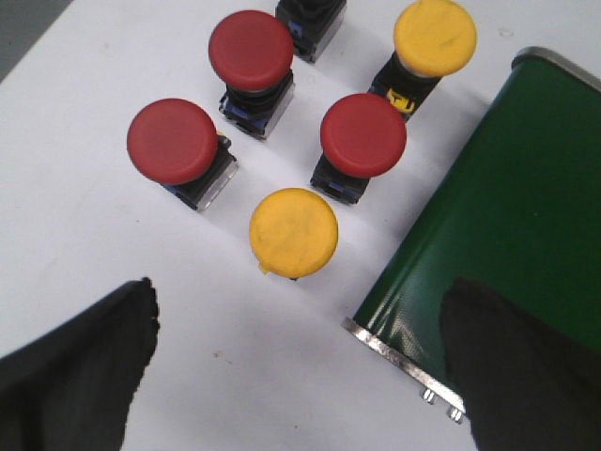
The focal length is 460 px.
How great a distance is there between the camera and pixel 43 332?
25.4 cm

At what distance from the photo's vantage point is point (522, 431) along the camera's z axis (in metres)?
0.078

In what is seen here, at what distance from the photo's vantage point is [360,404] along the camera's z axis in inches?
10.00

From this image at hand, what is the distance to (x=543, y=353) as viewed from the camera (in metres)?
0.077

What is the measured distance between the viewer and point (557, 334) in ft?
0.272

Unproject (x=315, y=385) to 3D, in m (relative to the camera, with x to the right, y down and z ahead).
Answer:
(0.008, 0.100, 0.255)

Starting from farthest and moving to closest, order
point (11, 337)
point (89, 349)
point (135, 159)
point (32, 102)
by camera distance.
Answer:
point (32, 102) > point (11, 337) > point (135, 159) > point (89, 349)

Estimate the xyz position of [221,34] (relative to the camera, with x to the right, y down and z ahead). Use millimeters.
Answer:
(-36, -76, 207)

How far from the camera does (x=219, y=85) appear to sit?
0.281 m

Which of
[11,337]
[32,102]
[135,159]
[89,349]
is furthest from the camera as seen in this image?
[32,102]

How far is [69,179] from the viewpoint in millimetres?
268

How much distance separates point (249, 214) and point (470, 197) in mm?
124

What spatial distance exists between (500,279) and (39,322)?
0.237 metres

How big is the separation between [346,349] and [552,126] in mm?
154

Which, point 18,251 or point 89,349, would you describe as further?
point 18,251

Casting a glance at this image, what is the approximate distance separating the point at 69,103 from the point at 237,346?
173mm

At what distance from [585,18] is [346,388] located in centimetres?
27.4

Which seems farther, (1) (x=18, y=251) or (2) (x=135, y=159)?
(1) (x=18, y=251)

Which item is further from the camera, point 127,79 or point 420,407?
point 127,79

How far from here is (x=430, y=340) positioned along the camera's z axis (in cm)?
19.2

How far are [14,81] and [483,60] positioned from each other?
0.933ft

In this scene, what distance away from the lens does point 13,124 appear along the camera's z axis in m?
0.272

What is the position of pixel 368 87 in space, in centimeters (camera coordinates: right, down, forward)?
(4.1, -7.2, 28.3)
